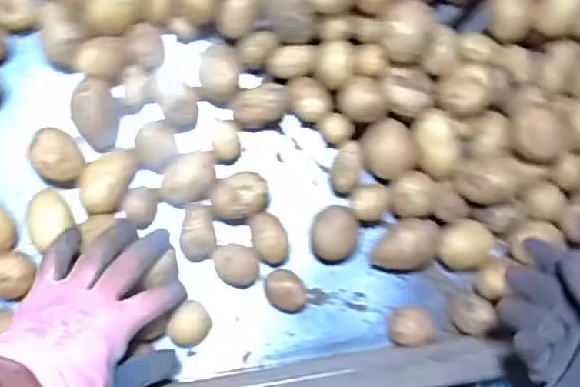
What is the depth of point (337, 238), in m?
0.50
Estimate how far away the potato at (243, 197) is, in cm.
51.2
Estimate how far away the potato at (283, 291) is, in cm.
51.5
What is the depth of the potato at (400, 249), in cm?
52.0
